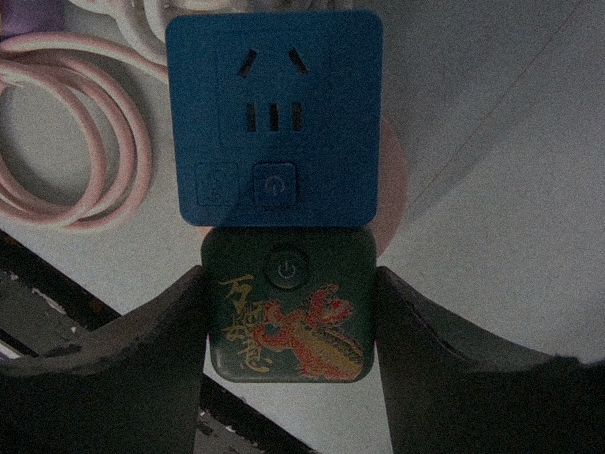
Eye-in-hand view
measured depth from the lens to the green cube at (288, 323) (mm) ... 131
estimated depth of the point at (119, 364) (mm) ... 67
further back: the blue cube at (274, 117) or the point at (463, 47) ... point at (463, 47)
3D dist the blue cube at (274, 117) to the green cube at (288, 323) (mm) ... 64
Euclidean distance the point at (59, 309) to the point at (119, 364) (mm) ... 213
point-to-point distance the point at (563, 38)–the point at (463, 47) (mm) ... 44
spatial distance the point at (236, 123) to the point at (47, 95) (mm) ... 152
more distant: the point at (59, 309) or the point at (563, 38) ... point at (59, 309)
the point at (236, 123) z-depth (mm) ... 113
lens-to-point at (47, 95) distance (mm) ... 206
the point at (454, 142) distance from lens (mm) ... 201
